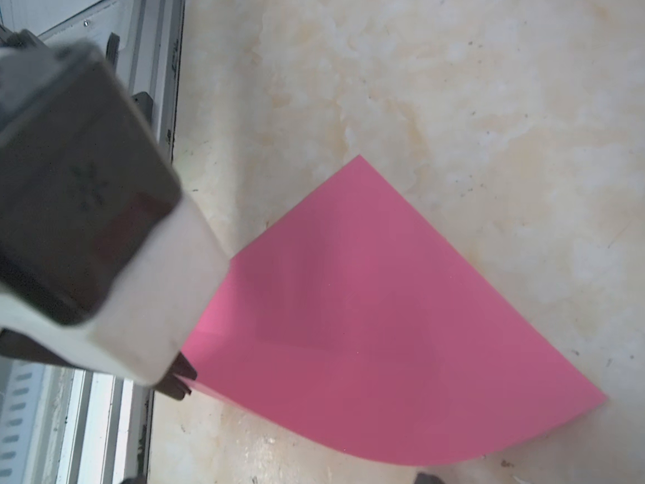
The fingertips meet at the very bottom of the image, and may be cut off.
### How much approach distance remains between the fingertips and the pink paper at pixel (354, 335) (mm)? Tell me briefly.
The pink paper at pixel (354, 335) is 119 millimetres ahead.

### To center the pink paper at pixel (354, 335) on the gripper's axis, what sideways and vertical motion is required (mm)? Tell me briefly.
Shift 41 millimetres right and 43 millimetres down.

